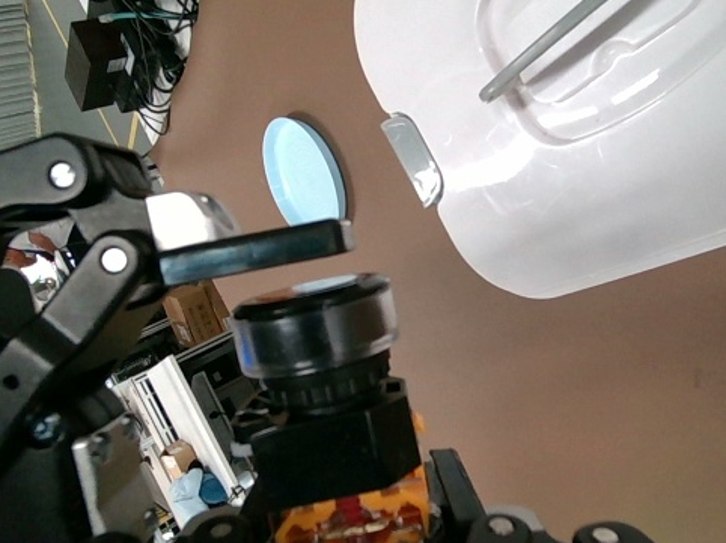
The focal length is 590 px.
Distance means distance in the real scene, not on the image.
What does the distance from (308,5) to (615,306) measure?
47.6 centimetres

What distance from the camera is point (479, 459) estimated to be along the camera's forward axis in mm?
756

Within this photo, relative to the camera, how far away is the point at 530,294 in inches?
13.78

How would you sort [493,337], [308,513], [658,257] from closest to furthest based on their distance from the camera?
[308,513] → [658,257] → [493,337]

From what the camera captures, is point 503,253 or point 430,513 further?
point 503,253

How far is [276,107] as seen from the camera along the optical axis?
823 millimetres

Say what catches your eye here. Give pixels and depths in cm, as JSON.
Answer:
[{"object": "orange switch", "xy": [356, 537], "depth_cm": 11.8}]

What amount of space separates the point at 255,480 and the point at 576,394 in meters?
0.510

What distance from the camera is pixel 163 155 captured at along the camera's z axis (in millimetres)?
1291

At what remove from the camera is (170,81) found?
42.19 inches

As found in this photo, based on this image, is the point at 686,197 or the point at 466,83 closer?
the point at 686,197

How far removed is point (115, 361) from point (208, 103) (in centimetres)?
90.0

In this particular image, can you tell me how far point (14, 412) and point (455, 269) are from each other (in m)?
0.521

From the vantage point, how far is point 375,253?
0.765m

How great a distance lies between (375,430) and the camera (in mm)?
119

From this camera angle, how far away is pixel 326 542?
0.388 feet

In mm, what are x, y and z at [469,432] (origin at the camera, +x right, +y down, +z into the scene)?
(139, 209, 750)

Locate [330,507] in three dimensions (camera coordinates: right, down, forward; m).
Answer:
(-0.006, 0.048, 0.120)
